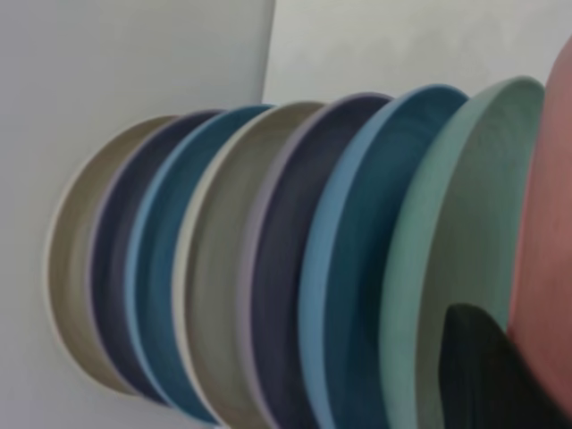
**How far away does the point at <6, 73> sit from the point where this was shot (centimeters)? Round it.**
That's 37 centimeters.

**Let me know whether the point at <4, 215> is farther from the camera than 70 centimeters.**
No.

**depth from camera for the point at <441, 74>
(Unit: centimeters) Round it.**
It's roughly 42 centimeters from the lens.

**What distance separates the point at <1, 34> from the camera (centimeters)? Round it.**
I'd say 37 centimeters.

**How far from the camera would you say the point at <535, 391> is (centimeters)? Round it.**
Around 10 centimeters.

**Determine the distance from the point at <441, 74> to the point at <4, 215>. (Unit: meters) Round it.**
They're about 0.33 meters apart.

